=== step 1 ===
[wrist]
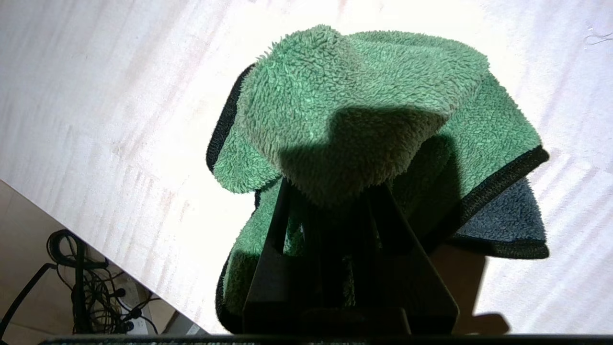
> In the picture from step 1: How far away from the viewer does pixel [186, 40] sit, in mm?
198 mm.
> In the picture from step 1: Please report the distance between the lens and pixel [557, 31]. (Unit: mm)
It's roughly 151 mm from the lens.
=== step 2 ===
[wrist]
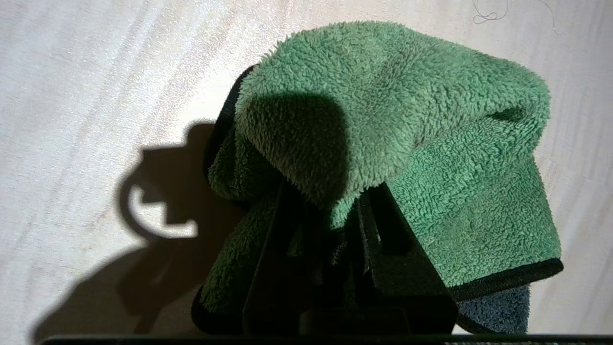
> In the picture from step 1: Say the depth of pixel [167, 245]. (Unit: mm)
That's 206 mm.
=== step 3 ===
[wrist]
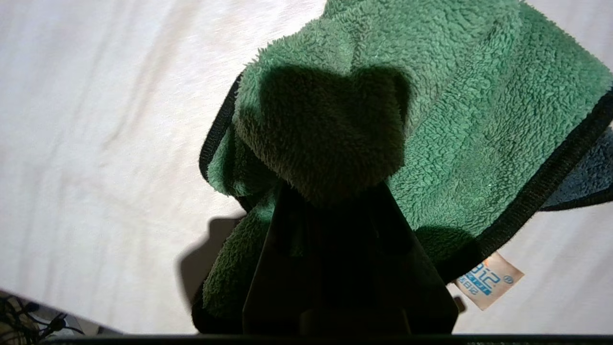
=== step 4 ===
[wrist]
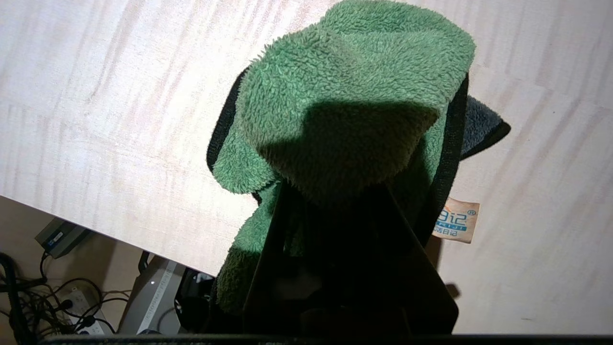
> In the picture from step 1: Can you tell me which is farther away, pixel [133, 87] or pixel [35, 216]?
Probably pixel [35, 216].
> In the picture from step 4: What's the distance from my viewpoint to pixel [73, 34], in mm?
The camera is 215 mm from pixel [73, 34].
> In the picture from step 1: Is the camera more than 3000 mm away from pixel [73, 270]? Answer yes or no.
no
